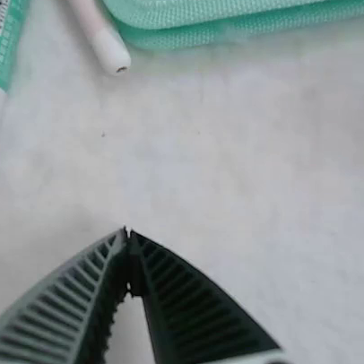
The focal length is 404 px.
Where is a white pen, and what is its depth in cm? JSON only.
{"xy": [89, 14], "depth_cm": 16.3}
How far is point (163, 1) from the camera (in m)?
0.151
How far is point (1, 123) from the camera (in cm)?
16.1
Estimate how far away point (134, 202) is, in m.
0.148
